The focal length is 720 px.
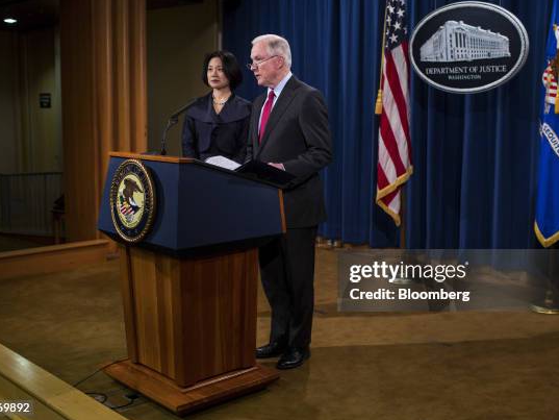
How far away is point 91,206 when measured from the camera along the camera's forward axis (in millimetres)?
5993

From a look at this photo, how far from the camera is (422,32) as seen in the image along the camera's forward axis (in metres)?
4.89

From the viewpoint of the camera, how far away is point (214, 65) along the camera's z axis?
140 inches

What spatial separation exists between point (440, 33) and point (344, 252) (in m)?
2.08

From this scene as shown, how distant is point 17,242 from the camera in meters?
7.69

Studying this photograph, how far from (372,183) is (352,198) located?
239mm

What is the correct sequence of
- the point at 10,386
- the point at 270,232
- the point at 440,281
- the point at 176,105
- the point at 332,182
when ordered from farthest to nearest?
the point at 176,105, the point at 332,182, the point at 440,281, the point at 270,232, the point at 10,386

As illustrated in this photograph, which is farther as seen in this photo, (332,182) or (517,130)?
(332,182)

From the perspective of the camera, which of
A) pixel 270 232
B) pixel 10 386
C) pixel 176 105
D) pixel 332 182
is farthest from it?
pixel 176 105

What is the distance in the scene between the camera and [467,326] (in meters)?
4.02

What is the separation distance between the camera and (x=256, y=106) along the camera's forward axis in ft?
10.7

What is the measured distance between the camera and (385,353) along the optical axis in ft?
11.5

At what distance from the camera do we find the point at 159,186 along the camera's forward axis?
2.61m

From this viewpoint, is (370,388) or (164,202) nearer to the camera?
(164,202)

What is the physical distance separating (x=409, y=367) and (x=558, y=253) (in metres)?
1.79

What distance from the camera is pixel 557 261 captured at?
4.65 metres

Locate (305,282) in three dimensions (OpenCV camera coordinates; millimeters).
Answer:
(116, 324, 3209)

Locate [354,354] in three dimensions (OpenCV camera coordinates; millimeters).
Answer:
(363, 701, 3500)

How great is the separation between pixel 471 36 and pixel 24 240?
5.48m

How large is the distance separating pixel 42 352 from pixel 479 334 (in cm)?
226

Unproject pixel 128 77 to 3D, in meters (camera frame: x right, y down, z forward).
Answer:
(-1.22, -1.07, 5.86)

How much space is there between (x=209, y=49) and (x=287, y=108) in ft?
14.9

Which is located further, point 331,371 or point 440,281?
point 440,281
